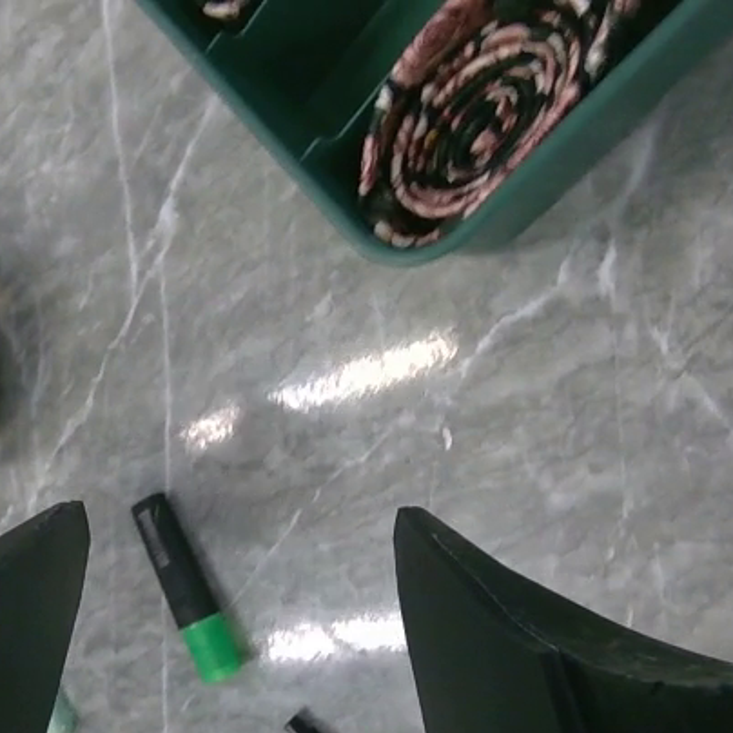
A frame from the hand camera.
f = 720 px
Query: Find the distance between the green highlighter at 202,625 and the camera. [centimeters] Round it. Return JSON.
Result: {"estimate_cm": 38}
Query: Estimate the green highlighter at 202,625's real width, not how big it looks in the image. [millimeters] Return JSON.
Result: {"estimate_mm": 24}
